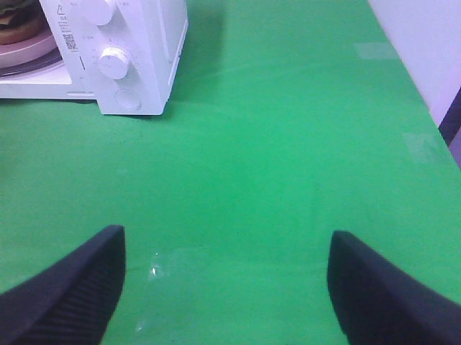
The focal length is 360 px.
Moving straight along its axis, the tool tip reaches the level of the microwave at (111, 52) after 36.4 cm.
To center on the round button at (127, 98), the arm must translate left.
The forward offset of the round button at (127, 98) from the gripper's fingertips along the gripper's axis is 40.4 cm.
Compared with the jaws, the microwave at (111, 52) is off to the left.
